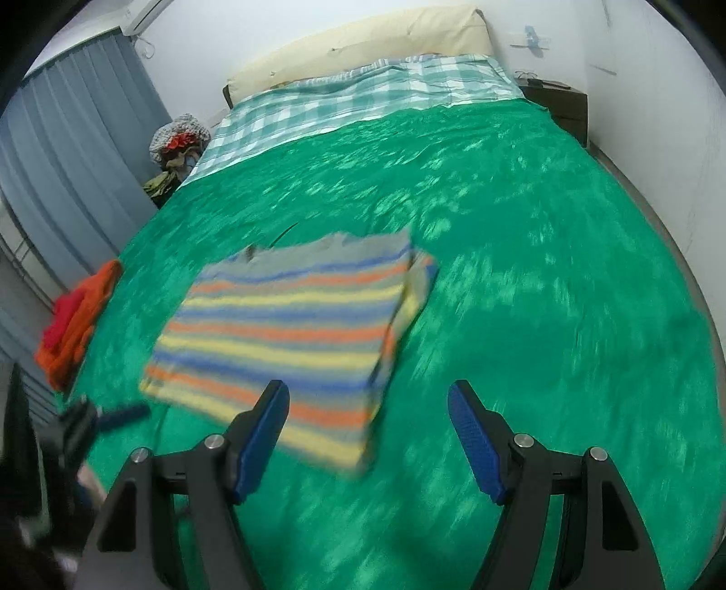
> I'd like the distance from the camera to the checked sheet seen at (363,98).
97.1 centimetres.
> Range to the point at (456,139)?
49.5 centimetres.
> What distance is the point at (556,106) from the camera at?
84.7 centimetres.
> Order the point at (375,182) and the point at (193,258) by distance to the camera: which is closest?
The point at (375,182).
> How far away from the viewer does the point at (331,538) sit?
16.4 centimetres.
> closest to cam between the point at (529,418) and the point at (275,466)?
The point at (529,418).
